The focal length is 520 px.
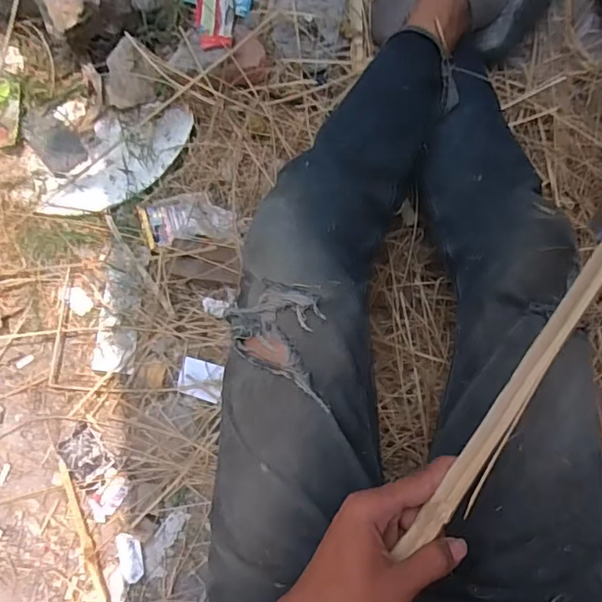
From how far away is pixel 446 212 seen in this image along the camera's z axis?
0.608 meters

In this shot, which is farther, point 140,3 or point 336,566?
point 140,3

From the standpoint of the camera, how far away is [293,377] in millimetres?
439

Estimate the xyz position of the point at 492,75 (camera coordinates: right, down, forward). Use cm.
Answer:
(28.4, -32.3, 78.0)

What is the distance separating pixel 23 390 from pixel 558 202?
0.834 metres

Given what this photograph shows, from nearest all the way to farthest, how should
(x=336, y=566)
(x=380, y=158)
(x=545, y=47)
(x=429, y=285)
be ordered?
(x=336, y=566) → (x=380, y=158) → (x=429, y=285) → (x=545, y=47)

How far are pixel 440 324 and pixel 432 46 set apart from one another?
0.330 meters

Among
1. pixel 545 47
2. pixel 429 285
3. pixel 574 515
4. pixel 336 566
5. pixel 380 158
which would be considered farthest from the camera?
pixel 545 47

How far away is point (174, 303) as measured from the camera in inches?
31.40

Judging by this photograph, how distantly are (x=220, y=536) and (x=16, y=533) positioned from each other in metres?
0.526

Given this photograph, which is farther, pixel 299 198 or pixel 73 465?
pixel 73 465

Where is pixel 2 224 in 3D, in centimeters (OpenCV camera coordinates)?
(-44.3, -10.6, 86.7)

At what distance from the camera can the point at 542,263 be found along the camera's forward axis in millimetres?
483

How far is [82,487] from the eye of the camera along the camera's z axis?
0.778m

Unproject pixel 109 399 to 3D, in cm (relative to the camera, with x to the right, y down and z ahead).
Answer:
(-28.3, 15.3, 80.2)

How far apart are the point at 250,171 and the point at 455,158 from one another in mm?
329

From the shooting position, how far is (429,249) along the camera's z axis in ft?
2.353

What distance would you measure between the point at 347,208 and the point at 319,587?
328mm

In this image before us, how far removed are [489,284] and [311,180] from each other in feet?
0.657

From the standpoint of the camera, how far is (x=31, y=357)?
84.9cm

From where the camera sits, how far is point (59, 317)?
84.4 cm

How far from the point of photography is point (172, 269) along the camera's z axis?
2.593 feet
